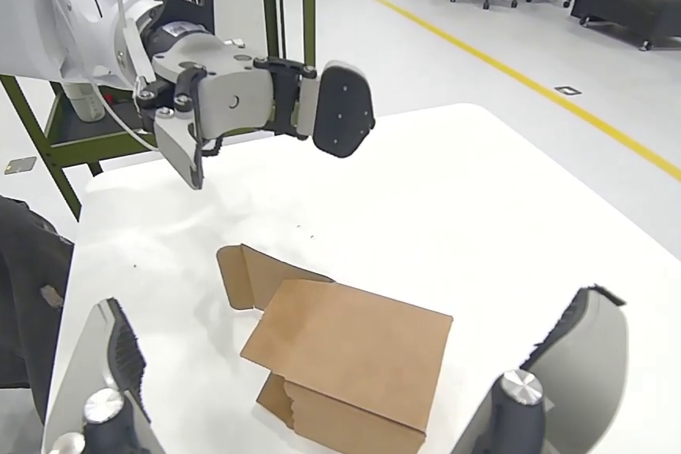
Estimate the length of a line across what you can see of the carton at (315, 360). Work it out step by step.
Real span ≈ 10.6 cm
Opposite edges: (292, 429), (342, 285)
Span in the image = sqrt((342 - 292)^2 + (429 - 285)^2) = 152 px
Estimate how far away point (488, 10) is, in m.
3.39
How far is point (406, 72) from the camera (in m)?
2.38
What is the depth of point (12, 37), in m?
0.29
